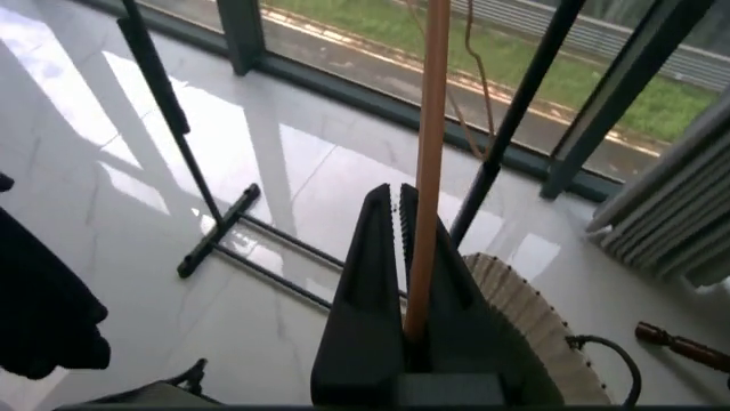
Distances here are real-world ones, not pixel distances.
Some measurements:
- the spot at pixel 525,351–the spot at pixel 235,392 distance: 74 cm
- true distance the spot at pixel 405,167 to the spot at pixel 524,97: 97 cm
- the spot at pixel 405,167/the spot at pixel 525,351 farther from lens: The spot at pixel 405,167
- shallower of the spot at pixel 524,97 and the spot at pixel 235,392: The spot at pixel 524,97
